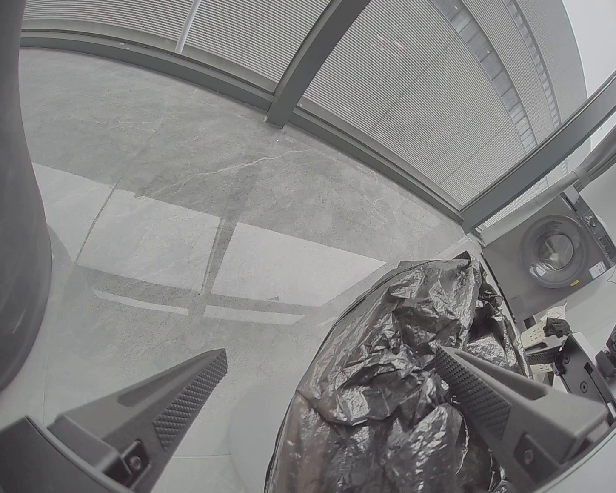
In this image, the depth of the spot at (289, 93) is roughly 24.6 inches.
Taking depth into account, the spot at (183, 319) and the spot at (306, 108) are 33.0 inches apart.
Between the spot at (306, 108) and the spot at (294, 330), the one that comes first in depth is the spot at (294, 330).
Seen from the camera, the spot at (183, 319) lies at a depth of 10.9 inches.
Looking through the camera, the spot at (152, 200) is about 13.3 inches away.
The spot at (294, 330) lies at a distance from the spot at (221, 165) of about 15.1 inches.
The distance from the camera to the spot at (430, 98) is 28.6 inches.
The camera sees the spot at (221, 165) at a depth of 18.5 inches.
